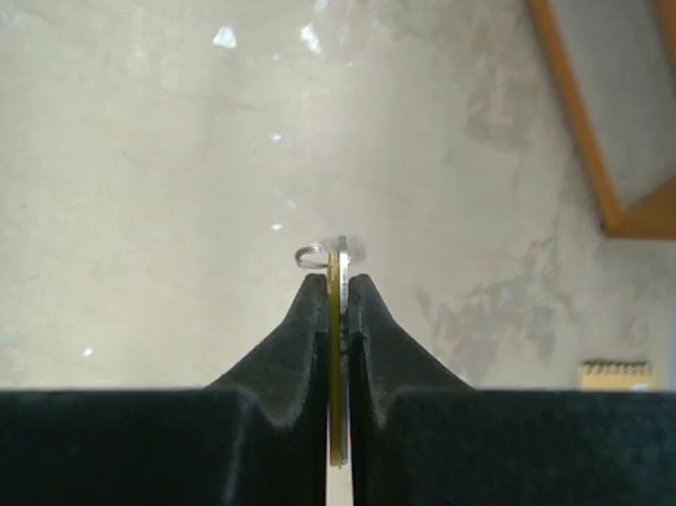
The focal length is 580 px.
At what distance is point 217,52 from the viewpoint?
436mm

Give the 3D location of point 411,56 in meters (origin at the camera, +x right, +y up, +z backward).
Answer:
(0.065, 0.174, -0.501)

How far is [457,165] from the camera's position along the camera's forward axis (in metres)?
0.527

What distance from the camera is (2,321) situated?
1.284 ft

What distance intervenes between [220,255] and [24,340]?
5.72 inches

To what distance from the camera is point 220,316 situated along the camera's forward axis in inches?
17.71

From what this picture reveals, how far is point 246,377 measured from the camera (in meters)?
0.083

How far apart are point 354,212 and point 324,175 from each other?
40 millimetres

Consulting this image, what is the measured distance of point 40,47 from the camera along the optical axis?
389 mm

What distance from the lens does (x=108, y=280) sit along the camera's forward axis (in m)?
0.416

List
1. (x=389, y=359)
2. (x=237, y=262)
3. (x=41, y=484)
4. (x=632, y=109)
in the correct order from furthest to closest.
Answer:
(x=632, y=109), (x=237, y=262), (x=389, y=359), (x=41, y=484)

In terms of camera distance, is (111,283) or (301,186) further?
(301,186)

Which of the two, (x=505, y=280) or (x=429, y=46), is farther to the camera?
(x=505, y=280)

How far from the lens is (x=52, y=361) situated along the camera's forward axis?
1.329ft

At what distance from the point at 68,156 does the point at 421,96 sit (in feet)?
0.961

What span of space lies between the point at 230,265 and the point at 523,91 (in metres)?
0.328

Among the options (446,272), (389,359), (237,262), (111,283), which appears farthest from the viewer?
(446,272)

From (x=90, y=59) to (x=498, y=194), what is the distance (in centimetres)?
36.8

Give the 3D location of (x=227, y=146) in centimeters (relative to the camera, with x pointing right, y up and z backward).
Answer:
(-8.5, 8.3, -44.4)

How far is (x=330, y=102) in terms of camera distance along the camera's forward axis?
0.475m

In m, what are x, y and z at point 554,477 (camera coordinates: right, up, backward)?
(0.012, -0.012, -0.031)
